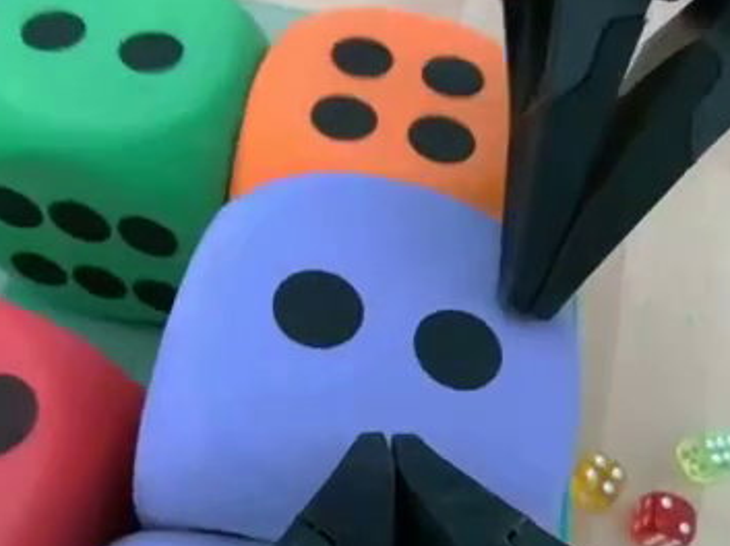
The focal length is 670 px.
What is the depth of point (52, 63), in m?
0.141
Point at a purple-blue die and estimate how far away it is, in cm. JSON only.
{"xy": [342, 334], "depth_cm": 10.9}
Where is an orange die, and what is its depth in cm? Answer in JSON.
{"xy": [377, 100], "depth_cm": 15.0}
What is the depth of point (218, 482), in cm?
9.8
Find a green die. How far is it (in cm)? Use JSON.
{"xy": [102, 63], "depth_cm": 14.3}
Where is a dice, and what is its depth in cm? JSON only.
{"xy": [598, 472], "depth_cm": 19.9}
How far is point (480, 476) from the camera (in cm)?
10.3
